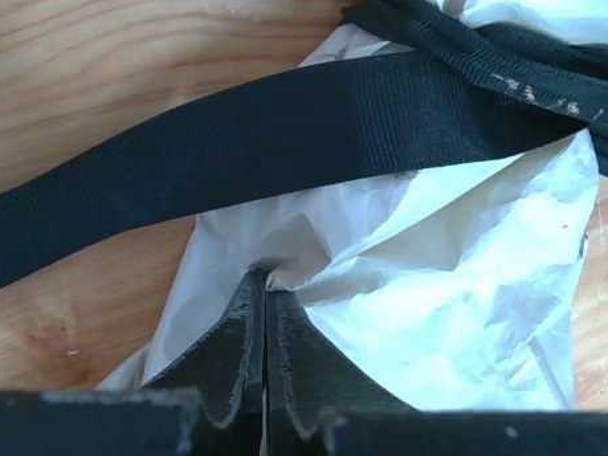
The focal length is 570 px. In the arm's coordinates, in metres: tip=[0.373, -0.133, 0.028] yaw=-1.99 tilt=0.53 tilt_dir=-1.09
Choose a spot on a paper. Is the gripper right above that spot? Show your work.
Paper: pixel (431, 257)
Where the gripper would land: (244, 248)
Gap right in the image ≈ 0.037 m
Gap up in the image ≈ 0.011 m
Image right, in the arm's axes = (cos(yaw), sin(yaw)) = (cos(-1.99), sin(-1.99)) = (-0.407, -0.913)
Image up, in the arm's axes = (-sin(yaw), cos(yaw)) = (0.913, -0.407)
Move = gap right × image right + gap up × image up = 0.037 × (-0.407, -0.913) + 0.011 × (0.913, -0.407) = (-0.005, -0.038) m
New position = tip + move = (0.373, -0.133) + (-0.005, -0.038) = (0.368, -0.171) m
Distance to move = √((-0.005)² + (-0.038)²) = 0.038 m
Lined up (within 0.02 m)? 0.038 ≥ 0.02, so no
